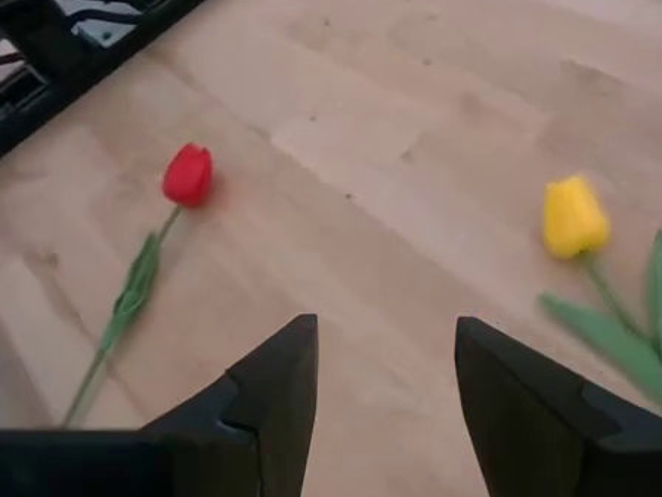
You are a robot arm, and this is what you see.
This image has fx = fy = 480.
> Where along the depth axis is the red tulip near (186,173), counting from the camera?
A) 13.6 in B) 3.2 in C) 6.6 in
A)
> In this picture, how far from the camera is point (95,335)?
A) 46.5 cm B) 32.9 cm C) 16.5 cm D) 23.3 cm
B)
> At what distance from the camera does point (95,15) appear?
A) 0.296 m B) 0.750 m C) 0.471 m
C)
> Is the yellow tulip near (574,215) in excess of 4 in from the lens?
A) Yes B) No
A)
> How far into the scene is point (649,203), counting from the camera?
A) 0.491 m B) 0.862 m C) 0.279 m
C)
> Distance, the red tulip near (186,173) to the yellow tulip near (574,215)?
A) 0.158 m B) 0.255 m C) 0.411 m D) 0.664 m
B)
